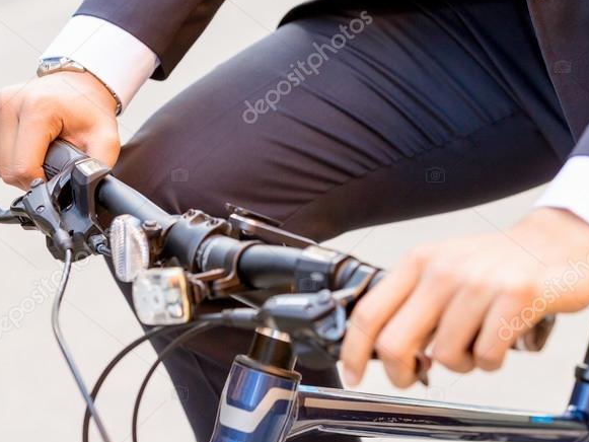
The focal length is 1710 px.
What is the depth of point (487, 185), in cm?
161.3
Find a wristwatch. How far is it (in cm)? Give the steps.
Location: (79, 69)
Edge pixels: (42, 59), (123, 102)
Span in the image = sqrt((123 - 42)^2 + (102 - 59)^2) = 92 px
Physical span: about 8.1 cm
Distance from the camera = focal length * physical span / span in the image = 1710 * 8.1 / 92 = 150.6 cm
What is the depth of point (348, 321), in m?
1.02
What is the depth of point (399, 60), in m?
1.60
